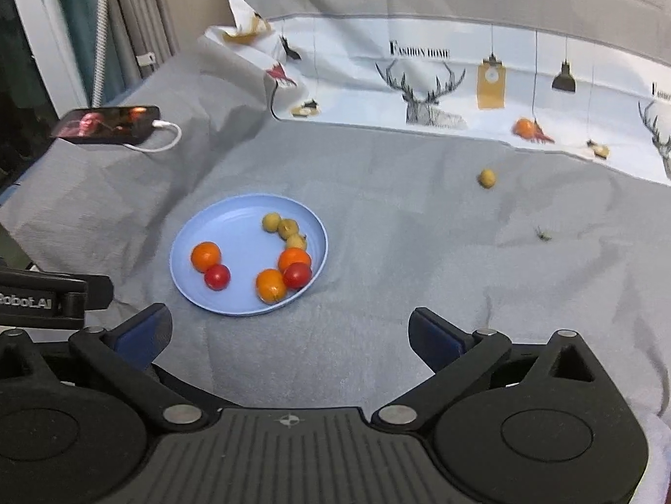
Query: Give your best guess for how wide the blue plate is.
(A) 96 millimetres
(B) 405 millimetres
(C) 197 millimetres
Result: C
Query: I want to know how far the red tomato located at (x=298, y=273) is from the orange fruit located at (x=206, y=255).
(A) 24 millimetres
(B) 41 millimetres
(C) 70 millimetres
(D) 119 millimetres
Result: D
